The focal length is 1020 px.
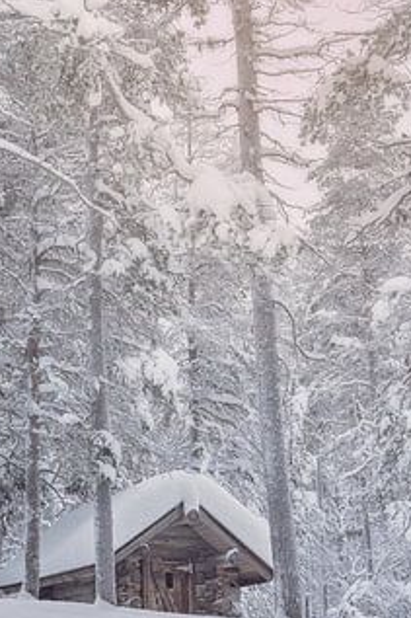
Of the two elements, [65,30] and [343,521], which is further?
[343,521]

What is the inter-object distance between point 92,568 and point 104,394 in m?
4.17

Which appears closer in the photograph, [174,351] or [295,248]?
[295,248]

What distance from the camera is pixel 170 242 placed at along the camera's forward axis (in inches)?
483

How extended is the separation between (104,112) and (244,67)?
12.0 feet

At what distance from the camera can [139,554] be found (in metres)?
24.7

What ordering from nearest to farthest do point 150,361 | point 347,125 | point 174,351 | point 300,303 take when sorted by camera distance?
point 347,125 → point 150,361 → point 174,351 → point 300,303

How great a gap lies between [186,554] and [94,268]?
28.4 feet

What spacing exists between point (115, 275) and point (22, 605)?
24.7 feet

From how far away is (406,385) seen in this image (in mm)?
16814

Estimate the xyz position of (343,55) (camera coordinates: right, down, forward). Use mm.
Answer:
(2063, -3779, 15261)

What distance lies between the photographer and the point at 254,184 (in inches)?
491

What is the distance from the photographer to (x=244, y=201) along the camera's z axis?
1210 cm

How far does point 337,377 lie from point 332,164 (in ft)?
50.2

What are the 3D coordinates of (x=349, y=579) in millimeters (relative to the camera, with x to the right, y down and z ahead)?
(5238, 9873, 38472)

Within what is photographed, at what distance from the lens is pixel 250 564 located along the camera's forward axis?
82.8 ft

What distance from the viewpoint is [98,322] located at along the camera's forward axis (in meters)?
21.5

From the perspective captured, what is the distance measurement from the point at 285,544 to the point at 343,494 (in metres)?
22.2

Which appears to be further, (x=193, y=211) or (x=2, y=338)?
(x=2, y=338)

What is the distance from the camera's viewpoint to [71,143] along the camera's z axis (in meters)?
21.2

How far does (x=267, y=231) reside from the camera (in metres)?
12.3

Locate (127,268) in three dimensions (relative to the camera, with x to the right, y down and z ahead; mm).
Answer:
(-1014, -533, 13289)

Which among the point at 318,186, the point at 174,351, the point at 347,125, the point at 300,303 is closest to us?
the point at 347,125
